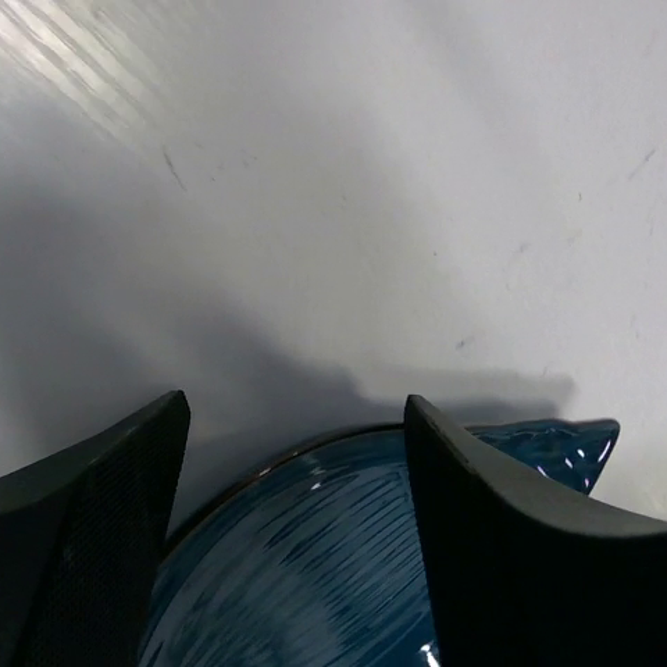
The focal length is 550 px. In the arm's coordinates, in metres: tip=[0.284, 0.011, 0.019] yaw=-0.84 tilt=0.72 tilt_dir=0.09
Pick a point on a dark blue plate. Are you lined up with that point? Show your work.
Dark blue plate: pixel (298, 573)
Going straight down, the gripper lands at: (271, 382)
Offset right in the picture ≈ 0.007 m
Offset up in the picture ≈ -0.070 m
Picture right, in the arm's axes = (cos(yaw), sin(yaw)) = (cos(-0.84), sin(-0.84)) = (0.667, -0.745)
Picture up, in the arm's axes = (-sin(yaw), cos(yaw)) = (0.745, 0.667)
Move = offset right × picture right + offset up × picture up = 0.007 × (0.667, -0.745) + (-0.070) × (0.745, 0.667) = (-0.047, -0.052) m
New position = tip + move = (0.284, 0.011) + (-0.047, -0.052) = (0.237, -0.041) m
Distance to move = √((-0.047)² + (-0.052)²) = 0.070 m
Lined up (within 0.02 m)? 0.070 ≥ 0.02, so no
